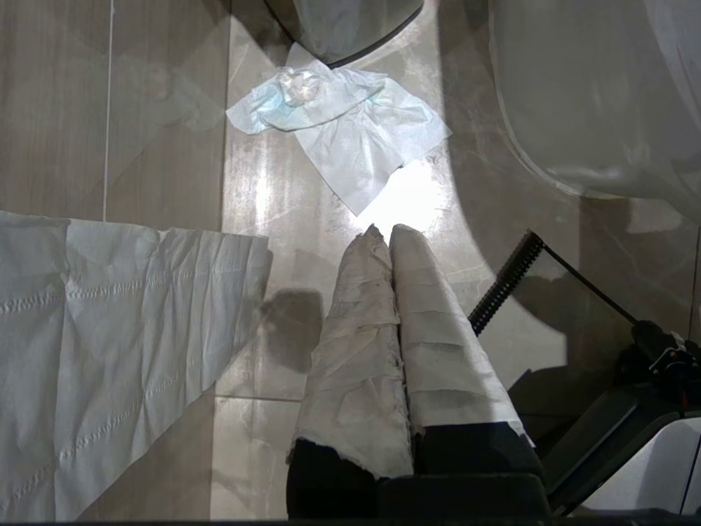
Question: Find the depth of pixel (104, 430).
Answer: About 18.0 centimetres from the camera.

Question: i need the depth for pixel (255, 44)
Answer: Somewhere near 64.3 centimetres.

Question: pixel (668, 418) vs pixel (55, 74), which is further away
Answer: Pixel (668, 418).

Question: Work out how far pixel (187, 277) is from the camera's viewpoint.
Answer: Looks like 25.5 centimetres.

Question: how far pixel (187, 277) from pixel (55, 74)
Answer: Just about 16.6 centimetres.

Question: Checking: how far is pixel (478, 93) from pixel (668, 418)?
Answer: Around 45.0 centimetres, point to point.

